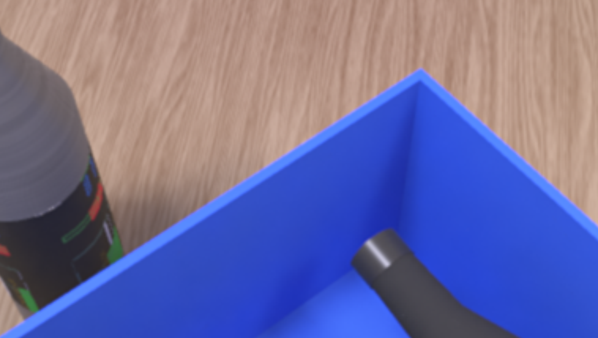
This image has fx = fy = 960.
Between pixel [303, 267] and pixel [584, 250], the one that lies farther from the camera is pixel [303, 267].
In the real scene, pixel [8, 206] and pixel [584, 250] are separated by 280 millimetres, point to point.
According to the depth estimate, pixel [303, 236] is 544 millimetres from the camera.
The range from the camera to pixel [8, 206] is 468 millimetres.
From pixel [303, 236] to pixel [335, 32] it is 251 millimetres.
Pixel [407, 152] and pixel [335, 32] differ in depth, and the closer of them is pixel [407, 152].
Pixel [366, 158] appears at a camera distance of 527 millimetres.
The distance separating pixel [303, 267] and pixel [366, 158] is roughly 87 millimetres.
